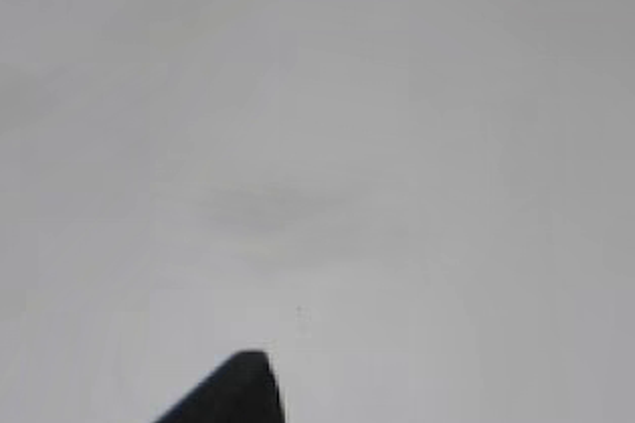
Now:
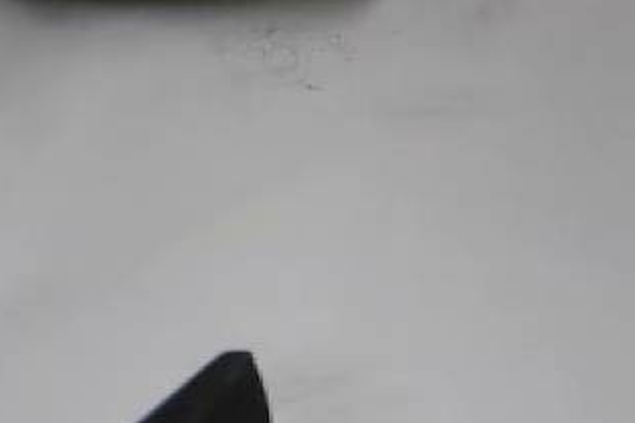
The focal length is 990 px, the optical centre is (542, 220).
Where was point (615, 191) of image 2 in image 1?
out of view
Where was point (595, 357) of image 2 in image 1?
[611, 161]
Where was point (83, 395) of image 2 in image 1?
[44, 193]
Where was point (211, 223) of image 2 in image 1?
out of view
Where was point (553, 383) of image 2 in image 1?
[563, 191]
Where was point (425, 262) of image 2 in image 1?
[421, 44]
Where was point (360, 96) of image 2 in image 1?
out of view
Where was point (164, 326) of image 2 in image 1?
[128, 116]
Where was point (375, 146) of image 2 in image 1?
out of view
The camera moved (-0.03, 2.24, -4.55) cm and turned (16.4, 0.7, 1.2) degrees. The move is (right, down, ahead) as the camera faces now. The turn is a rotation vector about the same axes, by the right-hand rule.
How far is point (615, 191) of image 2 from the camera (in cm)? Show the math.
Match in image 1: out of view, so can't triangulate
Depth ≈ 41.6 cm
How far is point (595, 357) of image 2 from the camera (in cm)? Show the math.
Match in image 1: (611, 161)
Lens distortion: small
With the camera's turn undone = (611, 161) rotated by (-16.4, -0.7, -1.2) degrees = (602, 447)
Shift in y = 447 - 357 = 90 px
Pixels from centre = 447 - 220 = 227 px
Depth = (focal length × move down - pixels from centre × move ahead) / shift = (990 × 2.24 - 227 × (-4.55)) / 90 = (2217.6 - (-1032.85)) / 90 = 3250.45 / 90 = 36.1 cm
